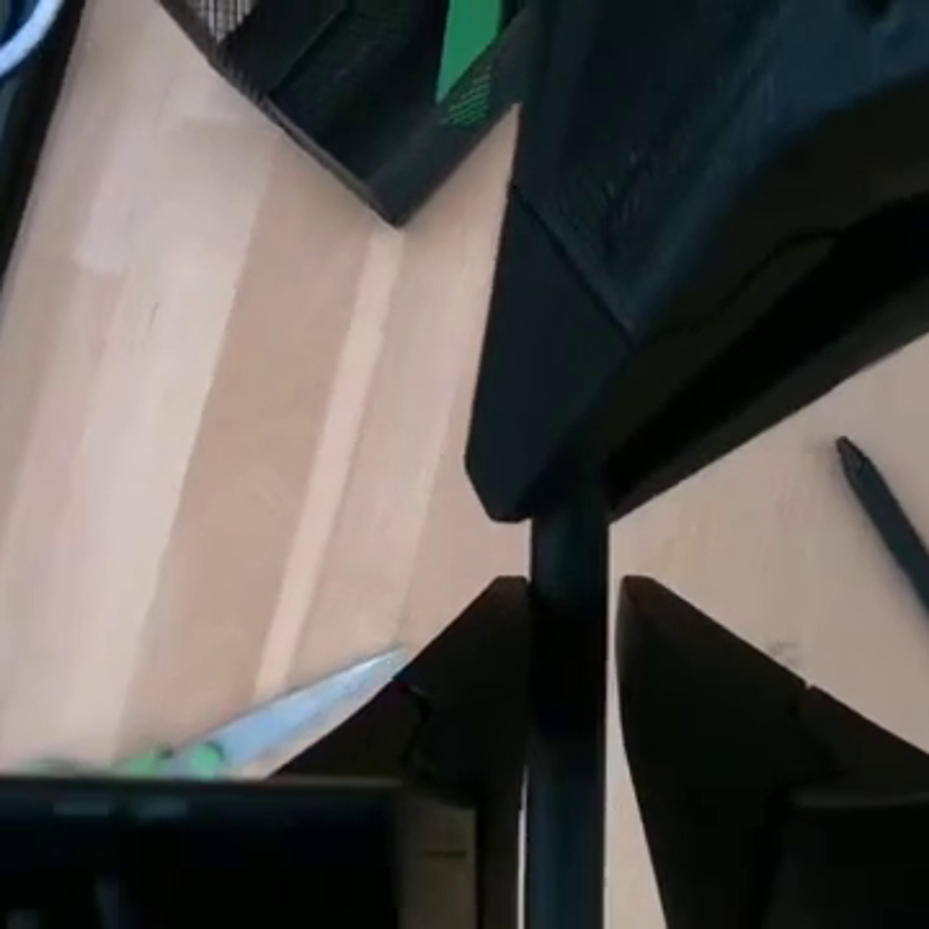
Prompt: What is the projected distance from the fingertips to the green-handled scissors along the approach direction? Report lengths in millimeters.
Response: 146mm

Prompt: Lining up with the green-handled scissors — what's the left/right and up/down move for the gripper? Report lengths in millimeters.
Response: 86mm to the left / 125mm down

